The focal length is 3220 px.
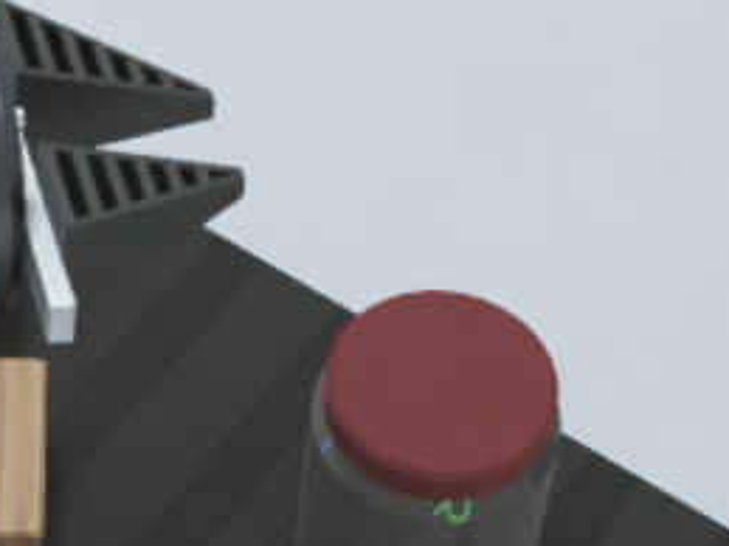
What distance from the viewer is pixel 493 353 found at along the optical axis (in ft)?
3.257

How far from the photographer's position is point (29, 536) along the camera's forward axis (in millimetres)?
1012

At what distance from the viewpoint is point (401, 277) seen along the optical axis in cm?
199.0

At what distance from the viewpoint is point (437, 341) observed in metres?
0.994

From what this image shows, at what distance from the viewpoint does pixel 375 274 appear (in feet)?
6.527

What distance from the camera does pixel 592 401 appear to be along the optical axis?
1944mm

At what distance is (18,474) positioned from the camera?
102.5 cm
